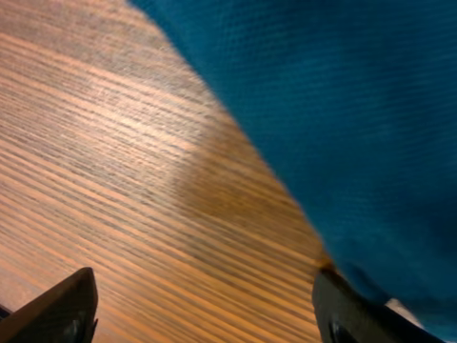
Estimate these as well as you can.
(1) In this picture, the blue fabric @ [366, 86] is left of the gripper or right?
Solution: right
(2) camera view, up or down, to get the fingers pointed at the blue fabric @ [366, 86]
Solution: up
